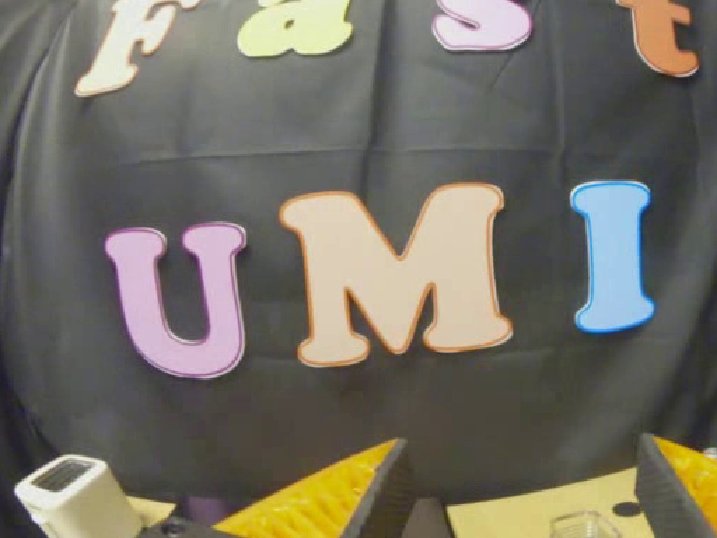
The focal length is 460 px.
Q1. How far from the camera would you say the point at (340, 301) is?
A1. 75.5 cm

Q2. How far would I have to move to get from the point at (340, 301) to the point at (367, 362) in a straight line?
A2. 12.4 cm

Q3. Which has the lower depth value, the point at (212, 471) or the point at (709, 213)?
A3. The point at (709, 213)

